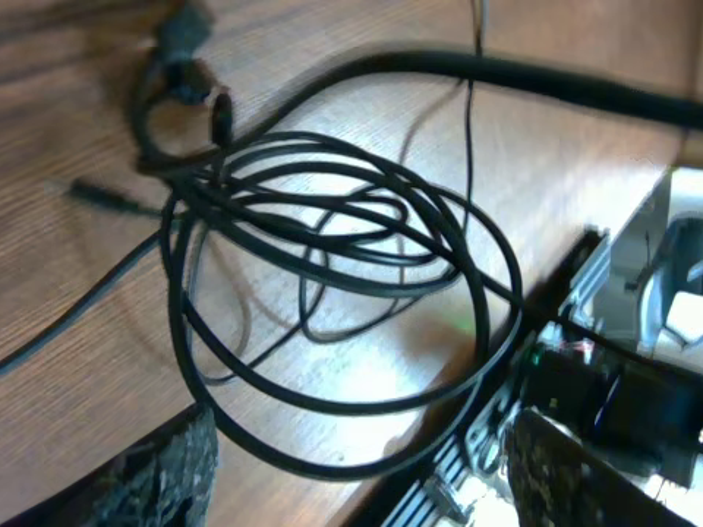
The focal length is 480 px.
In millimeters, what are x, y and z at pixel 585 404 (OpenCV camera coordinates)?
(191, 115, 377)

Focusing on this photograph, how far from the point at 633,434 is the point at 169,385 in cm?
31.6

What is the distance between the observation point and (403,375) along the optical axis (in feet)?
1.132

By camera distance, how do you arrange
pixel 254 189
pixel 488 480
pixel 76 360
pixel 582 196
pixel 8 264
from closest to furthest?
1. pixel 8 264
2. pixel 76 360
3. pixel 254 189
4. pixel 488 480
5. pixel 582 196

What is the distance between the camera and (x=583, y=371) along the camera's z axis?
385 mm

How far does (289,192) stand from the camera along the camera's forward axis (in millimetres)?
238

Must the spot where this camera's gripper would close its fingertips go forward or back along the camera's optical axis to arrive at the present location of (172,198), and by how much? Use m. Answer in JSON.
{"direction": "forward", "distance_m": 0.102}

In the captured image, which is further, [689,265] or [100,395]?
[689,265]

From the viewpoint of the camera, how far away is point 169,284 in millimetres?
202

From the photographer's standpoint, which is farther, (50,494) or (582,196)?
(582,196)

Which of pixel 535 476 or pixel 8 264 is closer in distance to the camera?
pixel 535 476

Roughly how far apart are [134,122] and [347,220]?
0.399 feet

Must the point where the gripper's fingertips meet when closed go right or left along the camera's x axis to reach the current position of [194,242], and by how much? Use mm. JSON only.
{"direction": "left", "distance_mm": 72}

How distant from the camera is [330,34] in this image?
23.1 cm

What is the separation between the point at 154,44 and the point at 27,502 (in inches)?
7.30

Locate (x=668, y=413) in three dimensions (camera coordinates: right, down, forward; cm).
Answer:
(22.6, 10.7, 32.6)

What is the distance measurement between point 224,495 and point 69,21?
231 mm

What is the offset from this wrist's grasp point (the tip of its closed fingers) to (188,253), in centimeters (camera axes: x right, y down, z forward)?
(-7.4, -3.8, 11.4)

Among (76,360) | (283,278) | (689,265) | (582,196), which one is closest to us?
(76,360)

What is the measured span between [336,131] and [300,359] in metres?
0.128

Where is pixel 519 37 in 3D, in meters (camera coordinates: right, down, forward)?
(0.122, -0.164, 0.338)

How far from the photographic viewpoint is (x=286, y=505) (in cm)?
29.6

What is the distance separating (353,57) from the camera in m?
0.244

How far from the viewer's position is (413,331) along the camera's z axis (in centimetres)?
34.0

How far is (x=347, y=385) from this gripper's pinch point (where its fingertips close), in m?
0.217

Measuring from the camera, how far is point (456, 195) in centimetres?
31.5

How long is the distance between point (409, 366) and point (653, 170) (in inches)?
20.10
